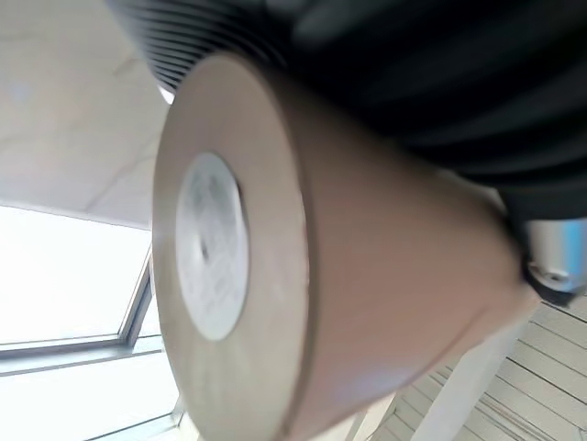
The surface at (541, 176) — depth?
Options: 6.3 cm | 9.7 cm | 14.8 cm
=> 6.3 cm
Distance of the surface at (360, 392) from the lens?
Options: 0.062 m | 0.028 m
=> 0.062 m
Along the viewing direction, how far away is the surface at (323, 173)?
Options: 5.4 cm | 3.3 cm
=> 5.4 cm
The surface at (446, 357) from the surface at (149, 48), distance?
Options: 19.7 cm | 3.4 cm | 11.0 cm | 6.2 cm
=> 11.0 cm
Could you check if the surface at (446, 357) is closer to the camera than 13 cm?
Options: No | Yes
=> Yes
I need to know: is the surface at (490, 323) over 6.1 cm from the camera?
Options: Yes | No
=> Yes
